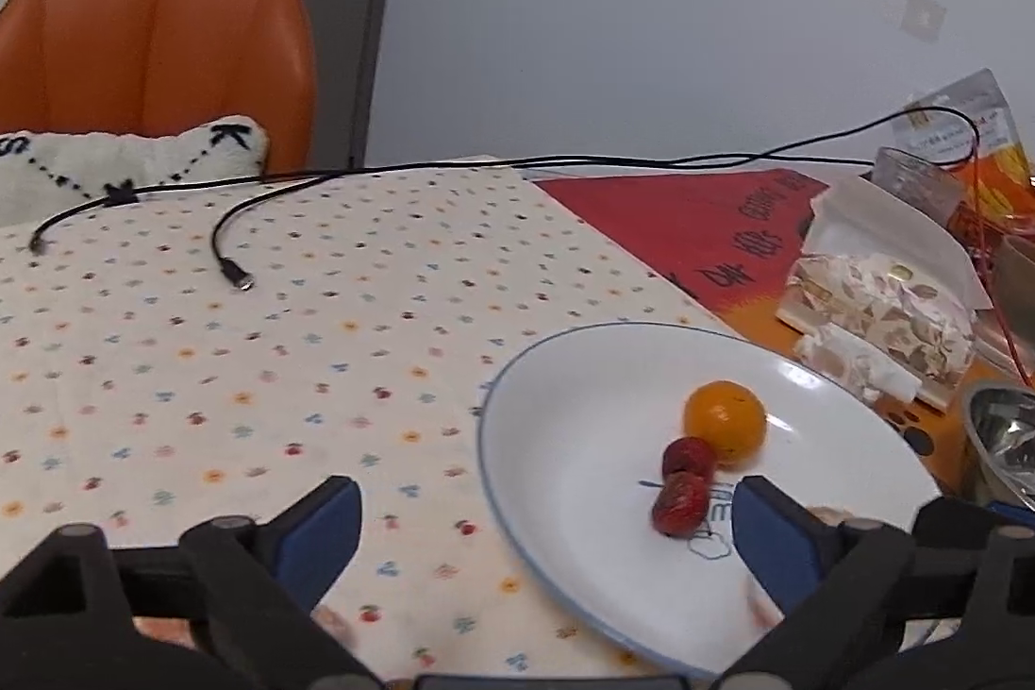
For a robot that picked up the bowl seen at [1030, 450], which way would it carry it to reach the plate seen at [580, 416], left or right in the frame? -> left
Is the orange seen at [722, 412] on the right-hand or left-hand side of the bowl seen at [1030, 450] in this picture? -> left
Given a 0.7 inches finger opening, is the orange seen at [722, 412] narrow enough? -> no
